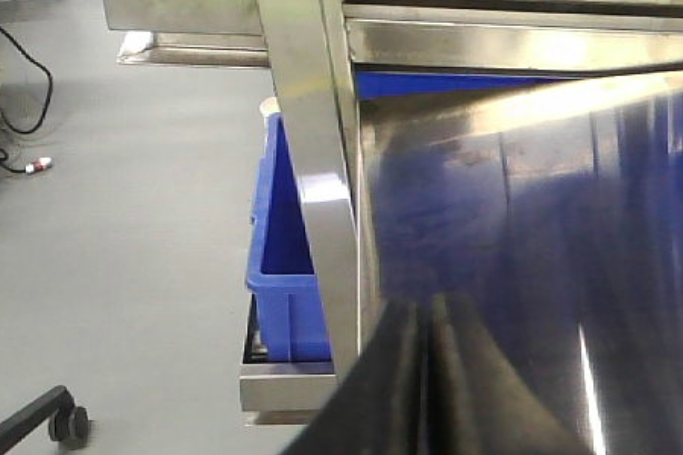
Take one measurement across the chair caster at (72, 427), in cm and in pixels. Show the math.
Physical span ≈ 7.0 cm
Edges: (49, 427), (88, 427)
Apparent span = 88 - 49 = 39 px
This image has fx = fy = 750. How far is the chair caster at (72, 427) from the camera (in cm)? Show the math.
Depth = focal length * physical span / apparent span = 750 * 7.0 / 39 = 134.6 cm
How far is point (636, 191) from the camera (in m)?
0.521
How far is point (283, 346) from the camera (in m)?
0.929
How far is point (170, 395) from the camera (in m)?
1.418
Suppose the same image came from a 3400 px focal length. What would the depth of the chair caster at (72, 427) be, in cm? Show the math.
Depth = focal length * physical span / apparent span = 3400 * 7.0 / 39 = 610.3 cm
